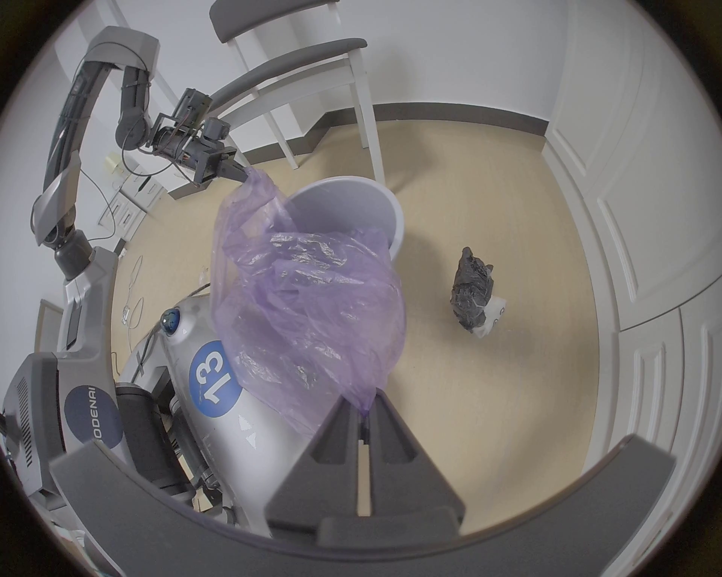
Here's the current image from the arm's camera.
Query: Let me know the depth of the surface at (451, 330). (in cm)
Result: 39.7 centimeters.
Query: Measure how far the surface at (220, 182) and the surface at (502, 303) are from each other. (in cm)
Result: 150.1 centimeters.
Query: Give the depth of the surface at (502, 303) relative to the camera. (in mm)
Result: 352 millimeters.
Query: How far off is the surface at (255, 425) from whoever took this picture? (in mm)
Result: 167 millimeters.
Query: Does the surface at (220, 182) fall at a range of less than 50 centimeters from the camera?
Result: No.
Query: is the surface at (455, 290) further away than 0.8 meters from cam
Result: No.
